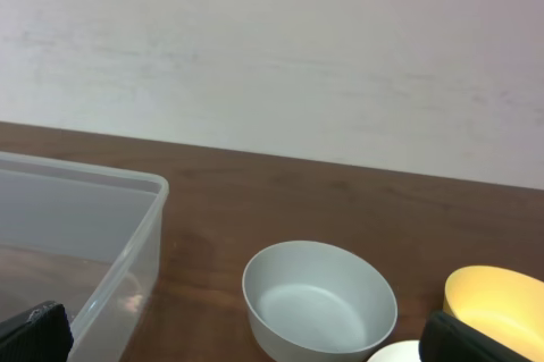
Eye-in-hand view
Does the yellow cup appear on the left or right relative to the tool tip?
[A] left
[B] right
B
In the left-right direction, how far is the container at (319, 295) from the fingers?
[A] 7 cm left
[B] 7 cm right
B
Robot, how far forward along the tool axis is the container at (319, 295) from your fingertips?
[A] 9 cm
[B] 31 cm
[C] 14 cm
[D] 21 cm
D
